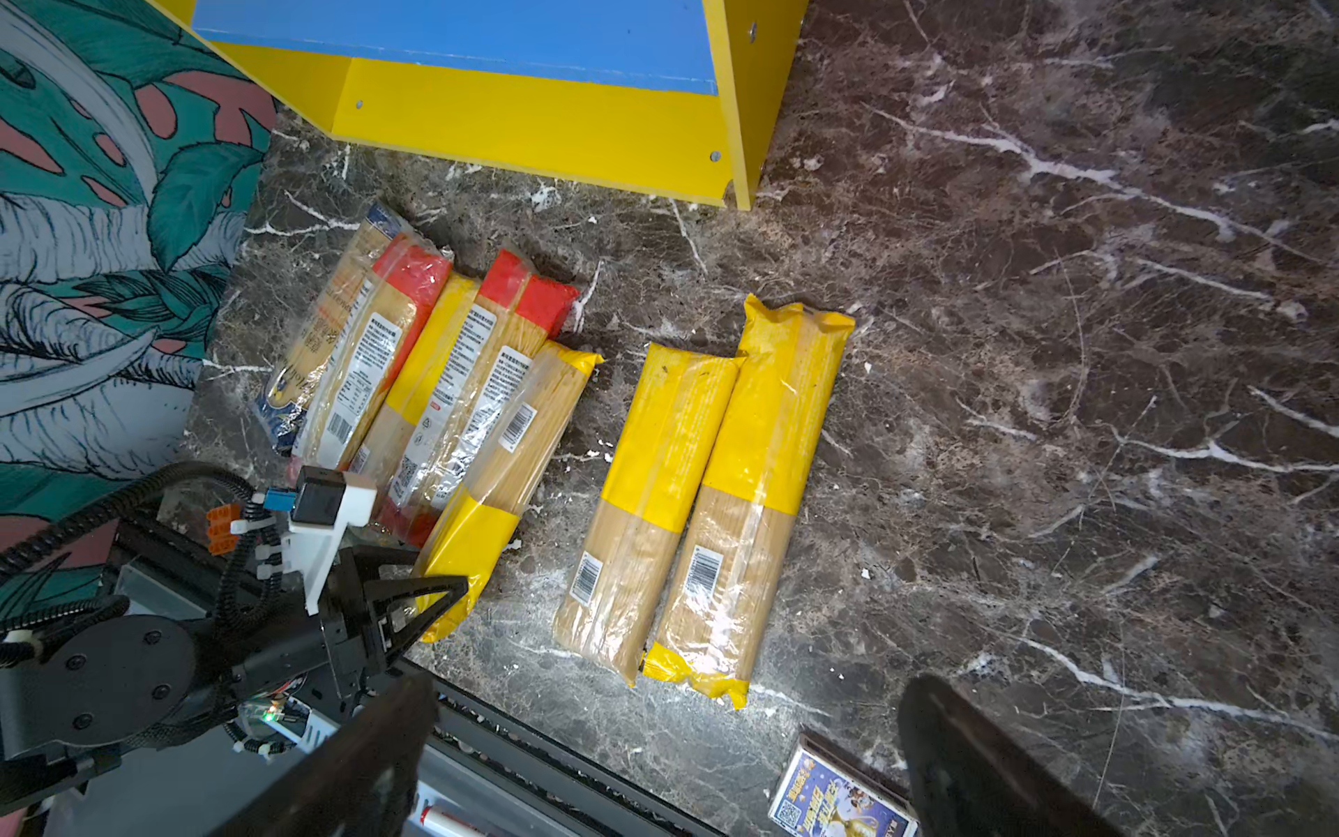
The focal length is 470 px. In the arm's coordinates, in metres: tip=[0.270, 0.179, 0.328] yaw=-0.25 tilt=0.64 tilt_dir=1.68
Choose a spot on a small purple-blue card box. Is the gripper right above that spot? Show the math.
Small purple-blue card box: at (840, 804)
Where the gripper would land: (757, 550)
Offset right in the picture ≈ 0.058 m
Offset up in the picture ≈ -0.175 m
Picture right, in the arm's axes = (cos(yaw), sin(yaw)) = (cos(-0.25), sin(-0.25)) = (0.969, -0.247)
Picture up, in the arm's axes = (-sin(yaw), cos(yaw)) = (0.247, 0.969)
Move = offset right · picture right + offset up · picture up = 0.058 · (0.969, -0.247) + (-0.175) · (0.247, 0.969) = (0.013, -0.184) m
New position = tip + move = (0.270, 0.179) + (0.013, -0.184) = (0.283, -0.005) m
Length of the move = √(0.013² + (-0.184)²) = 0.184 m
Lined up (within 0.02 m)? 0.184 ≥ 0.02, so no
